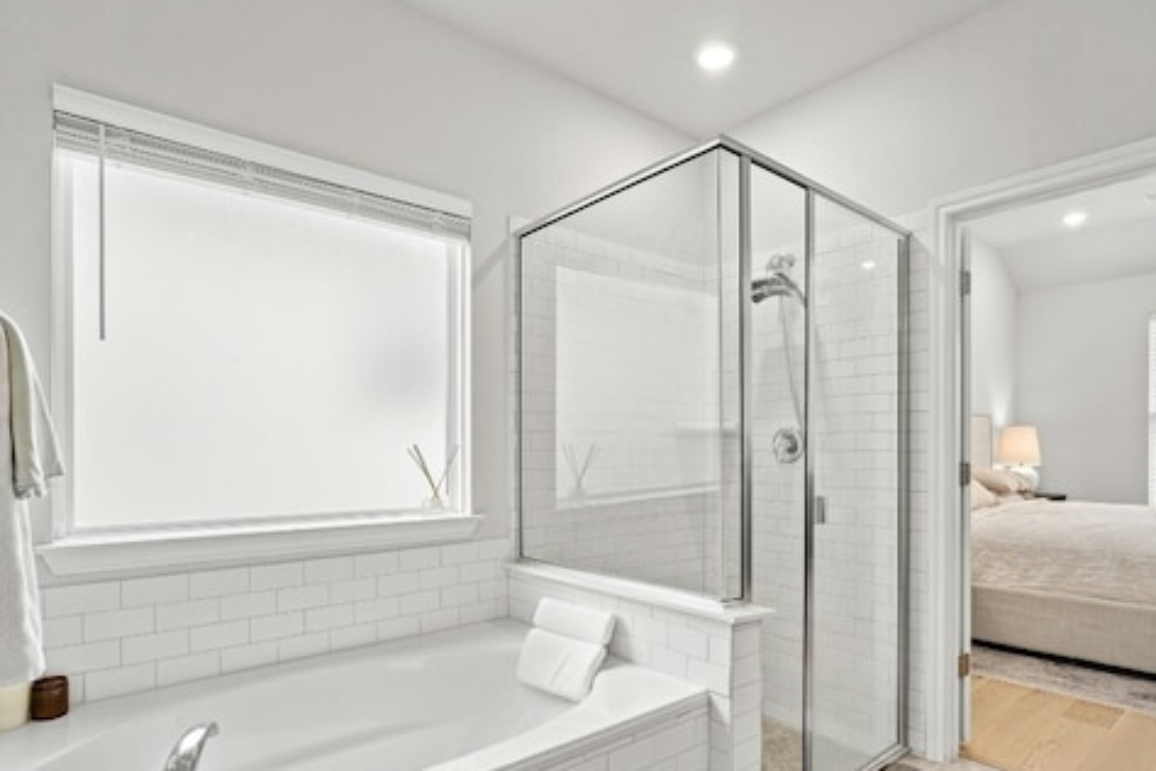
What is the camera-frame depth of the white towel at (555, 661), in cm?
219.3
